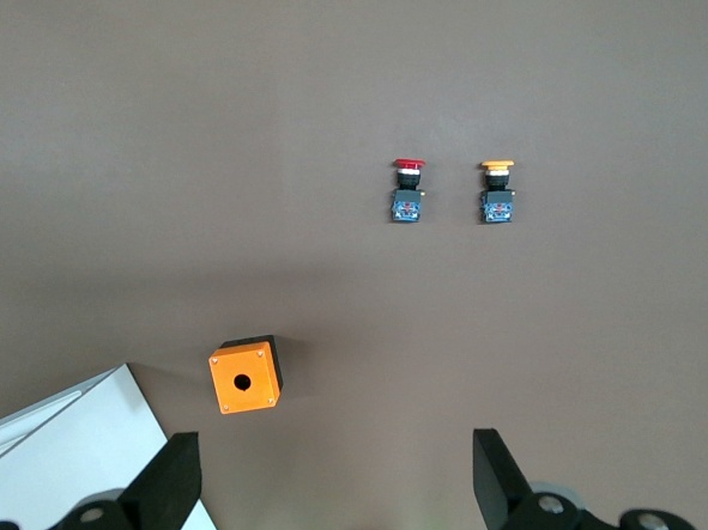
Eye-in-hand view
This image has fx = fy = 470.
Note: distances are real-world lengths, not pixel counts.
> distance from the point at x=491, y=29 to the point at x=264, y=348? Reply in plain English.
Estimated: 48.7 centimeters.
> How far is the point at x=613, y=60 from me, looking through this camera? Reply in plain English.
Looks like 56.7 centimeters.
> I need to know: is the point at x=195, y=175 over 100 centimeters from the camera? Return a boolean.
false
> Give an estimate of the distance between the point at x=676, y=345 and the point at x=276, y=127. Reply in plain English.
Looks like 61.6 centimeters.
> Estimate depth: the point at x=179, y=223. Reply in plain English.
That's 61.6 centimeters.
